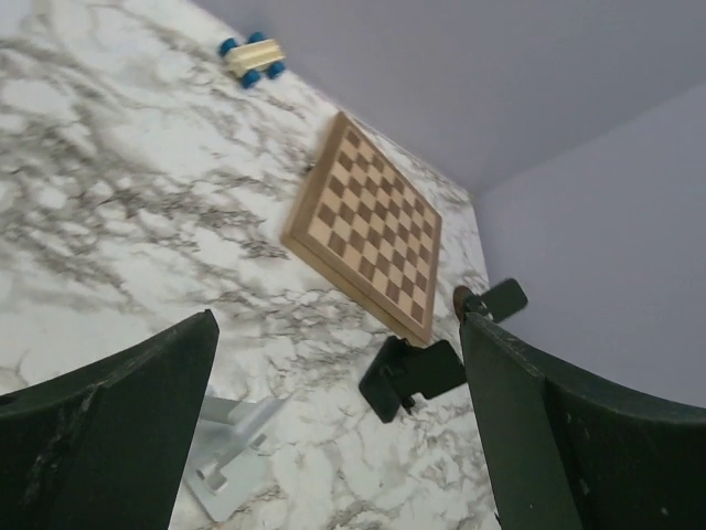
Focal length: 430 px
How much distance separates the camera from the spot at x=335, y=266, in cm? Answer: 56.7 cm.
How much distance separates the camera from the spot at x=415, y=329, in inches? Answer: 25.6 in.
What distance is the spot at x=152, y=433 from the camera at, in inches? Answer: 4.1 in.
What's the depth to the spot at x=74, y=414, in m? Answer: 0.076 m.
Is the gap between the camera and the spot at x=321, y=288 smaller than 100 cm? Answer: Yep.
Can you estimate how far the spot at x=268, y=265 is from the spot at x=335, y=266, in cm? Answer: 9.2 cm.
